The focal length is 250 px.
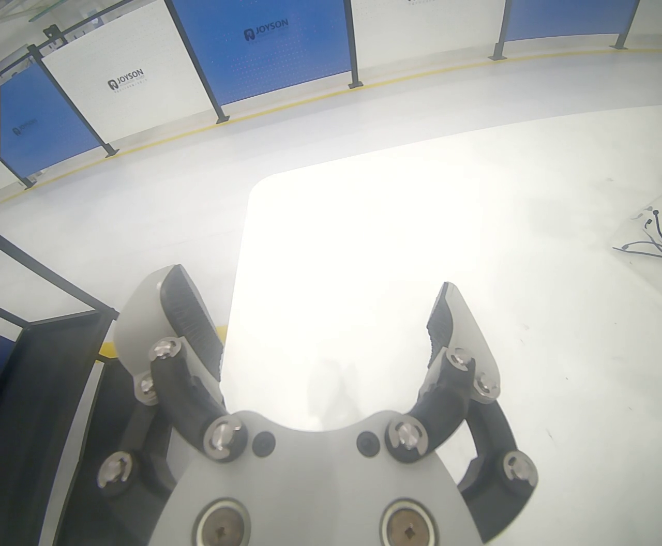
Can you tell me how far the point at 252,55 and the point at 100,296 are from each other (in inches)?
97.51

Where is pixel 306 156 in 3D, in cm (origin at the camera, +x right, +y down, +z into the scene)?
(-11.2, -89.0, 187.7)

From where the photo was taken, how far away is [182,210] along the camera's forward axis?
5.866 ft

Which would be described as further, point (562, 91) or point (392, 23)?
point (392, 23)

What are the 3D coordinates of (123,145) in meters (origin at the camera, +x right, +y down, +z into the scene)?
(-2.391, -1.535, 2.836)

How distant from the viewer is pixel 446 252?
0.290 m

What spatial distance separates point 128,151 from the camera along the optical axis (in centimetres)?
282.3

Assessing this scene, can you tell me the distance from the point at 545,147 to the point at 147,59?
3307 millimetres

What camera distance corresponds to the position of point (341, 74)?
247.0 centimetres

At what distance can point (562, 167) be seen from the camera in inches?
13.09

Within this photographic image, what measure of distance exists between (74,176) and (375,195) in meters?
4.065

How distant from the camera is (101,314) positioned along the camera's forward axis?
0.712 meters

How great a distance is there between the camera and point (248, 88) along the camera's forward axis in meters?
2.504

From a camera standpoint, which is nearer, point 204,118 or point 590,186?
point 590,186

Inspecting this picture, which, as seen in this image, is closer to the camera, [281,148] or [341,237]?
[341,237]

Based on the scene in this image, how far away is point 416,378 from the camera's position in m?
0.217

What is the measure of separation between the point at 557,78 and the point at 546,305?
2984 millimetres

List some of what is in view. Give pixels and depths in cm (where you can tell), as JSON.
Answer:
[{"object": "tabletop", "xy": [414, 233], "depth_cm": 31.8}, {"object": "zip ties", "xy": [644, 244]}]
